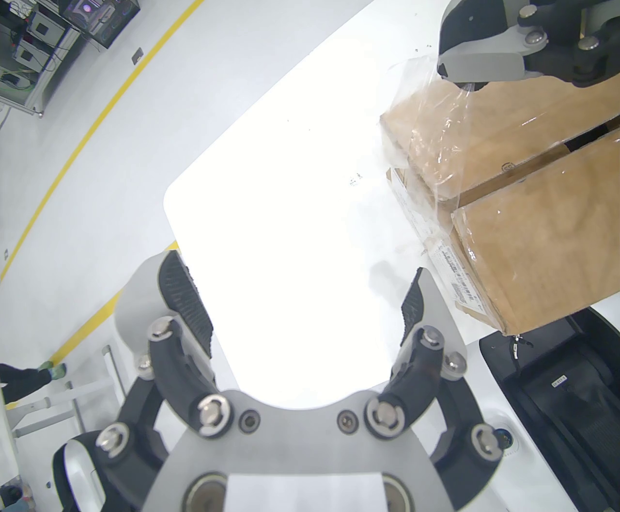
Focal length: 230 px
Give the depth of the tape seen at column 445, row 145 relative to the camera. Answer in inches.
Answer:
8.0in or so.
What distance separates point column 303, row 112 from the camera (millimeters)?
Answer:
It's 447mm away.
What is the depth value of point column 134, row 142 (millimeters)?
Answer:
Close to 1572mm.
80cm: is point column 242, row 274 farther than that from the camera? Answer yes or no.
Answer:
No
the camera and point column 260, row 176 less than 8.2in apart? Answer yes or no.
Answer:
No
